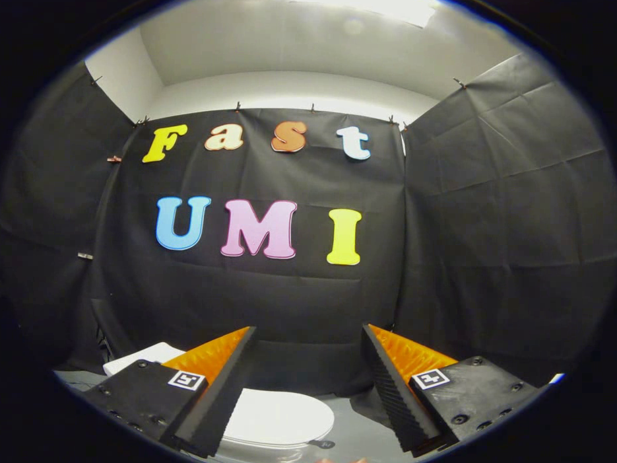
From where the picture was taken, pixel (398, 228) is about 102cm away.
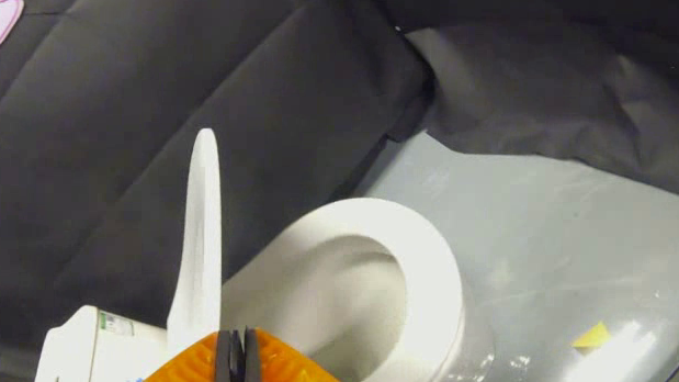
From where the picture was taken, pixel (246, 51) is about 65cm away.
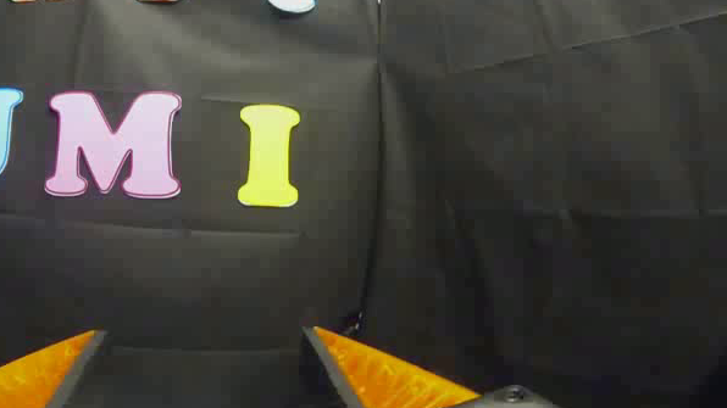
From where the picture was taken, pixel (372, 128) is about 111cm away.
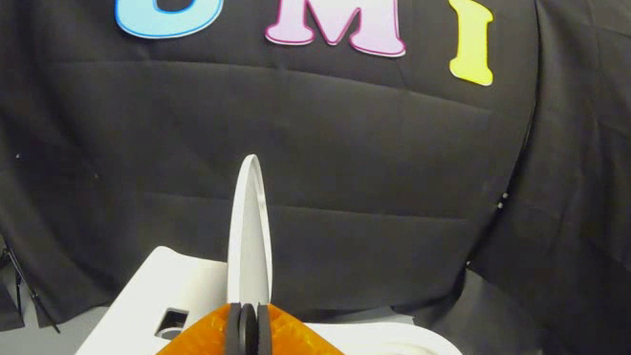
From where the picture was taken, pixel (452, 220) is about 91cm away.
